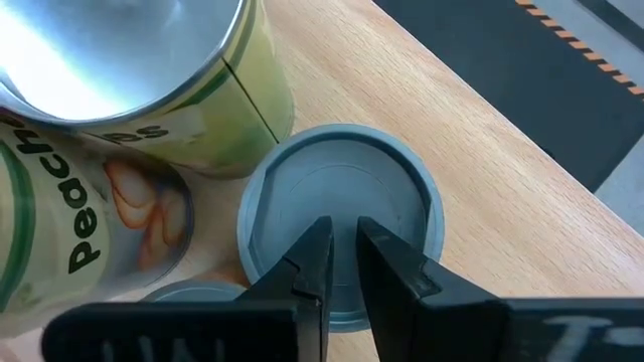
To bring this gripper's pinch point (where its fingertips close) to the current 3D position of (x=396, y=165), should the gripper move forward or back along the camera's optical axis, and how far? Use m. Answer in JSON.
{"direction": "forward", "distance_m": 0.022}

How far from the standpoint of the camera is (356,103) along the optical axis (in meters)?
0.164

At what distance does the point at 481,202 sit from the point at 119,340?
157 millimetres

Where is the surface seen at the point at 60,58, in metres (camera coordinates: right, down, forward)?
(-0.057, -0.027, 0.072)

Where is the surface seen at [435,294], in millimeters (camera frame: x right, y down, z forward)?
(21, 21, 60)

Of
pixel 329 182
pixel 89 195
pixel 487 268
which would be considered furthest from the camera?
pixel 487 268

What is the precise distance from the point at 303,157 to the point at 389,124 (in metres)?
0.054

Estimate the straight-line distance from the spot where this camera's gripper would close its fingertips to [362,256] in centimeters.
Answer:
1.5

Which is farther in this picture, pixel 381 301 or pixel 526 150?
pixel 526 150

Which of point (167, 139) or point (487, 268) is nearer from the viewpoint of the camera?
point (167, 139)

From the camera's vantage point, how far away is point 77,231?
86 mm

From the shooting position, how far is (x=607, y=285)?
151 millimetres

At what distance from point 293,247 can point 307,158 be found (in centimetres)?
5.8

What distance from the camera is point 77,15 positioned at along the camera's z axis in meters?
0.072

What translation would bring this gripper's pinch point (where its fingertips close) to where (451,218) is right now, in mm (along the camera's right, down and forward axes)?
(52, 0, 47)

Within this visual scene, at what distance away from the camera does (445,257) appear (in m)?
0.155

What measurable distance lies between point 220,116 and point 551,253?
16.0cm

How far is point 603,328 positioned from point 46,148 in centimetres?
11.3

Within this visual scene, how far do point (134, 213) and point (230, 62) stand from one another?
0.220 ft

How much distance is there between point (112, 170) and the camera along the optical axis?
0.105 metres

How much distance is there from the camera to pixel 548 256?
0.504 feet

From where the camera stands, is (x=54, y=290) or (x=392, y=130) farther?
(x=392, y=130)

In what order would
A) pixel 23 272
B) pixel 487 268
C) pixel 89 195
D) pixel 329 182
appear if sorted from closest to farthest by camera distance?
pixel 23 272 → pixel 89 195 → pixel 329 182 → pixel 487 268

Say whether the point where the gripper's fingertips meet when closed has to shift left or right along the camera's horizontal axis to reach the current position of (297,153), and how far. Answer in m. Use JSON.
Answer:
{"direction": "left", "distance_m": 0.020}

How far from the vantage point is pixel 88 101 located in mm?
70

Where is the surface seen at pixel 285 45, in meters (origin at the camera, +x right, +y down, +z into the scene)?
(-0.018, -0.070, 0.171)

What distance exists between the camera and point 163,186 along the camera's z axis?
0.443 ft
